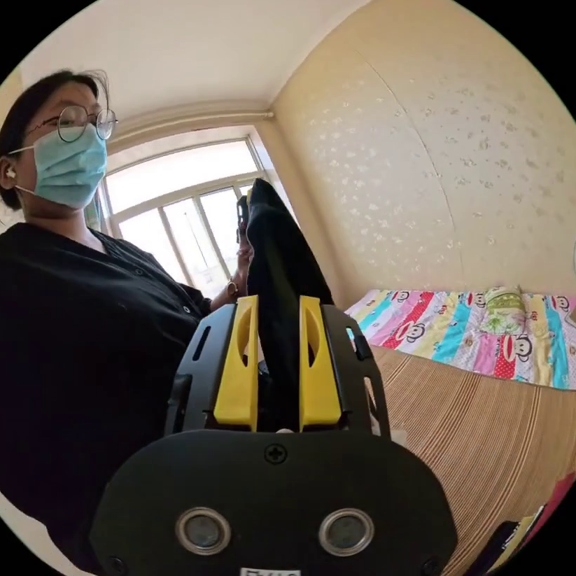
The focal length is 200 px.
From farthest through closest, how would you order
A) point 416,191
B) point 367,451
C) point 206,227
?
point 206,227, point 416,191, point 367,451

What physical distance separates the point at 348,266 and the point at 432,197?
4.037 feet

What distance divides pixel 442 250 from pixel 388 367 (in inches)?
41.12

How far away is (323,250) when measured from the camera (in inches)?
90.28

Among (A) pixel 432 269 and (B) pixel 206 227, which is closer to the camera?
(A) pixel 432 269

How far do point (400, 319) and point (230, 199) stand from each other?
2.106 meters

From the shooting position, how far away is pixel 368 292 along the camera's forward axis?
2147 millimetres

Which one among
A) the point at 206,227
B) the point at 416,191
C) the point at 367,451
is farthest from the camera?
the point at 206,227

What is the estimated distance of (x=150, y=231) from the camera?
5.577 ft

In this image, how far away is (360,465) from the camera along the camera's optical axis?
3.8 centimetres

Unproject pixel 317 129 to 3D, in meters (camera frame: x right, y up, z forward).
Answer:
(0.339, 1.677, 1.700)

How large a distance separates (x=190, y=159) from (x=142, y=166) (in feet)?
1.902

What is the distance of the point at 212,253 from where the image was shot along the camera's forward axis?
199.3 centimetres

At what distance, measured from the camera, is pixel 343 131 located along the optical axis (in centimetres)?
150.2

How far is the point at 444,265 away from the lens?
4.279ft

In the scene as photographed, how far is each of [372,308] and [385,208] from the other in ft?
2.978

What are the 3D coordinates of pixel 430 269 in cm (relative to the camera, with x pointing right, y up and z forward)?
(121.1, 17.9, 143.2)

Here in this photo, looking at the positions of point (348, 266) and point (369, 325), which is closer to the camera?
point (369, 325)

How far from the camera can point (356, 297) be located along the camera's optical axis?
234.0 cm

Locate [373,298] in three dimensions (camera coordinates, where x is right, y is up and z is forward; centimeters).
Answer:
(86.4, -9.6, 188.0)

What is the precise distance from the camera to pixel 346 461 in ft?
0.129

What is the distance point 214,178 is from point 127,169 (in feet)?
3.519
